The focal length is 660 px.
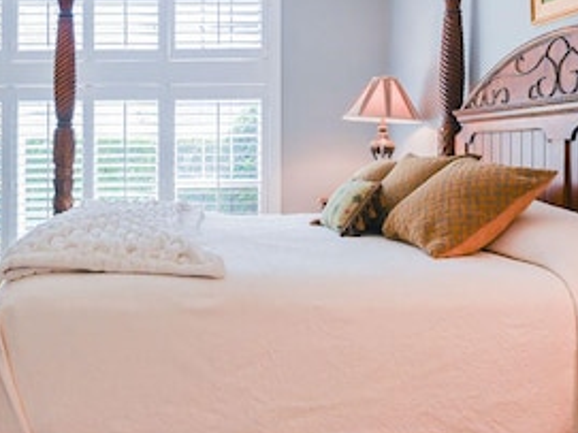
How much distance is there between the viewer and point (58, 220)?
2.13 m

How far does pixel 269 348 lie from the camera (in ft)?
5.39

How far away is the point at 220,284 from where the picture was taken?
1680 mm

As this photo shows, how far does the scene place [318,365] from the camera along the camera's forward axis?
1.67 meters

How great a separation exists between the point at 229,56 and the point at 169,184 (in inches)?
41.0

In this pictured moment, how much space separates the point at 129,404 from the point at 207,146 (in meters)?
3.37

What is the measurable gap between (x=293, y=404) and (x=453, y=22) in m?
2.60

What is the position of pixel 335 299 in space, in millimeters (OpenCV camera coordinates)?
(102, 200, 1704)

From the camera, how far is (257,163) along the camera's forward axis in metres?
4.87

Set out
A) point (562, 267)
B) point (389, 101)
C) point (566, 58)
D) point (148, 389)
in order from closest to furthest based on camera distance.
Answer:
1. point (148, 389)
2. point (562, 267)
3. point (566, 58)
4. point (389, 101)

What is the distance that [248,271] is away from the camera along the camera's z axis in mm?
1786

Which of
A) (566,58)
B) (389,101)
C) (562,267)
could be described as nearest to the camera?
(562,267)

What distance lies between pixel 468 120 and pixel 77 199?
2.79m

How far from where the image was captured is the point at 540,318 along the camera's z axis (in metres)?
1.78

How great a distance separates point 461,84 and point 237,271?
233 cm

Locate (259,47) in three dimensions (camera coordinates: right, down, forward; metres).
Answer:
(-0.23, -1.24, 4.81)

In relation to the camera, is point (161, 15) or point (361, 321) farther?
point (161, 15)

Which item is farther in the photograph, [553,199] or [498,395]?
[553,199]

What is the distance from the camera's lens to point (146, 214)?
249 centimetres

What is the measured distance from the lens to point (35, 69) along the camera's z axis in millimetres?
4503

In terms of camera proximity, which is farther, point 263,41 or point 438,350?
point 263,41

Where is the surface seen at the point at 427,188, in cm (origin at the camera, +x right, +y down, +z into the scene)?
(45, -10, 239)

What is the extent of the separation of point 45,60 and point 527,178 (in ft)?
11.5
